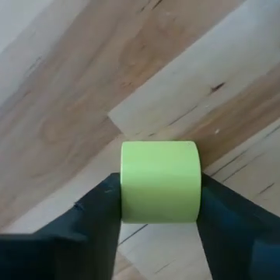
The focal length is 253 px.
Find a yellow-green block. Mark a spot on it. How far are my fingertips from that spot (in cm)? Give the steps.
Where the fingertips would meet: at (160, 186), depth ≈ 11.0 cm
Yellow-green block: at (160, 180), depth ≈ 8.8 cm
Forward = object depth − fingertip depth = 8.8 − 11.0 = -2.2 cm
Right of the fingertips ≈ -0.2 cm
Down from the fingertips ≈ -0.6 cm
Straight-line distance = √(forward² + right² + down²) = √((-2.2)² + (-0.2)² + (-0.6)²) = 2.3 cm
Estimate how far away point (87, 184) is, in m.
0.107
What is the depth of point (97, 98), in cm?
9.5
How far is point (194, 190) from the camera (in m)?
0.088
